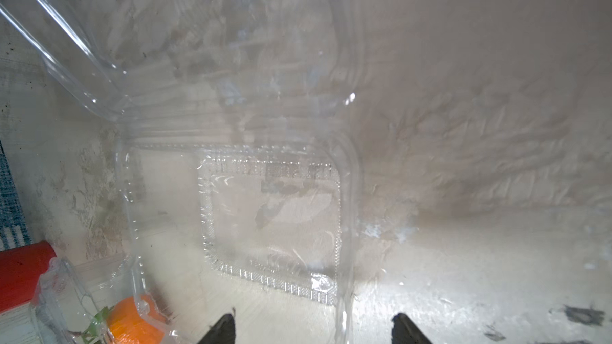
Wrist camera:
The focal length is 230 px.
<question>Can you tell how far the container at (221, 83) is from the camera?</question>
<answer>About 0.178 meters.</answer>
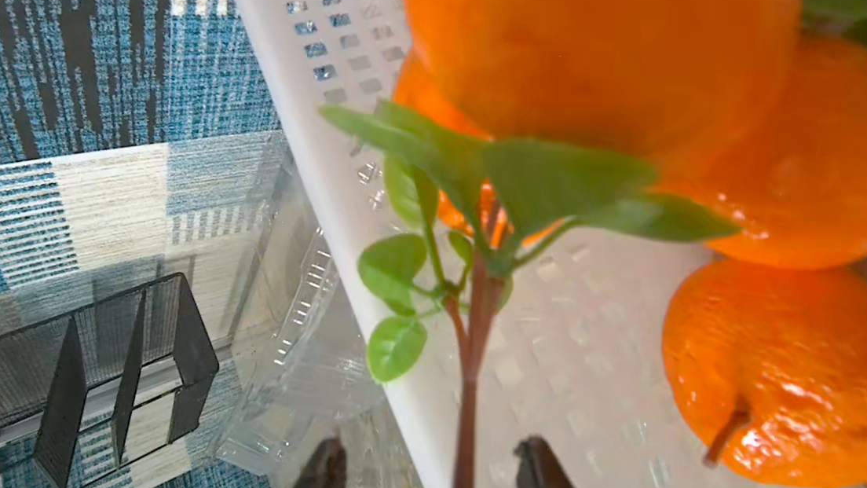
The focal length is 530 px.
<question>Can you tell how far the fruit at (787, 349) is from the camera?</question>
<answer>About 0.121 meters.</answer>
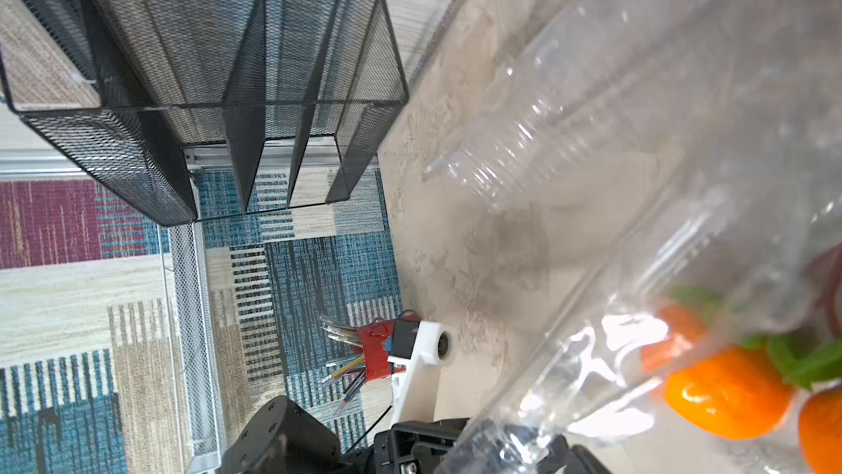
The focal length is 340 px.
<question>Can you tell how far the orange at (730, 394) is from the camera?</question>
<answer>About 0.144 meters.</answer>
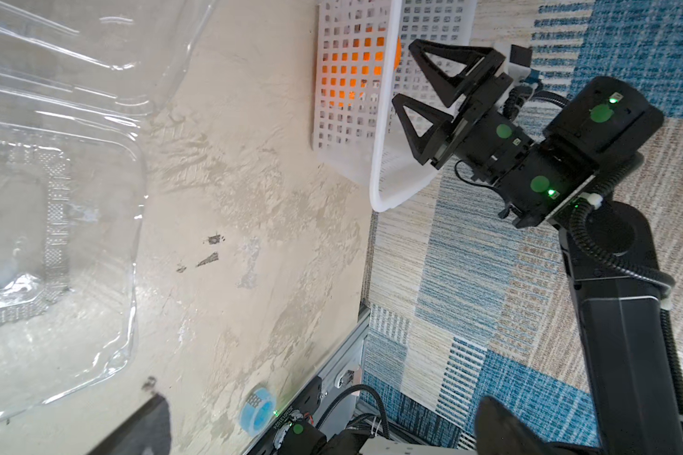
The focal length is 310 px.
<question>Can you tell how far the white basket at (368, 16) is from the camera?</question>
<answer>About 0.270 meters.</answer>
